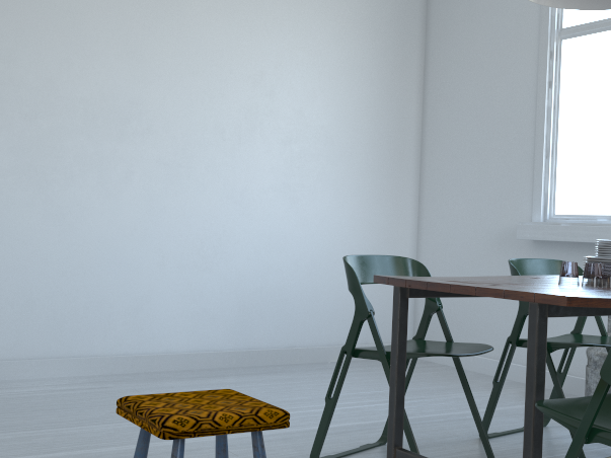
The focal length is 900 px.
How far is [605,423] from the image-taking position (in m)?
2.62

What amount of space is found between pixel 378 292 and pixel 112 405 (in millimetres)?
2980

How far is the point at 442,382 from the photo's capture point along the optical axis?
6653 mm

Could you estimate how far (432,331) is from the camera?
7747 mm

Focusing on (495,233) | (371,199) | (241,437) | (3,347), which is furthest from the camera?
(371,199)

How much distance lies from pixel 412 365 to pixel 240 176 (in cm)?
293

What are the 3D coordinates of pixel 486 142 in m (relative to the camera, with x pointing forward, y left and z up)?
(7.23, -1.47, 0.70)

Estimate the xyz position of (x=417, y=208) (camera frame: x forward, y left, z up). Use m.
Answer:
(7.97, -1.00, 0.18)

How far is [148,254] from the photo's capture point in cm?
670

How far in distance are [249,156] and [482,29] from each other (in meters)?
2.18

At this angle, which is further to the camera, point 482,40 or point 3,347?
point 482,40

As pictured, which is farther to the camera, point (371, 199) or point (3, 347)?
point (371, 199)

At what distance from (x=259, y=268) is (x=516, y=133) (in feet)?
7.47

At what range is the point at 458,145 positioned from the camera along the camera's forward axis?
753 cm

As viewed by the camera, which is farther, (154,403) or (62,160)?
(62,160)

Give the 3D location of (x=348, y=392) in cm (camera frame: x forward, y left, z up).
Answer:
(612, -29, -112)

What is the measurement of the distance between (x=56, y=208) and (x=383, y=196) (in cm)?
280

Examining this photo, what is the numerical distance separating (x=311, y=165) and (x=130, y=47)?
5.71 feet

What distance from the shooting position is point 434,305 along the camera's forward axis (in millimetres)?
4488

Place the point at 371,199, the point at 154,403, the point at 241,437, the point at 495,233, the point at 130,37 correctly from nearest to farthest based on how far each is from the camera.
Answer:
1. the point at 154,403
2. the point at 241,437
3. the point at 130,37
4. the point at 495,233
5. the point at 371,199

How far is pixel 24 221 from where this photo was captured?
20.5ft

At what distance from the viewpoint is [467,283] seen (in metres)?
3.46

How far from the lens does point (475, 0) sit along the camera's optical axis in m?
7.40
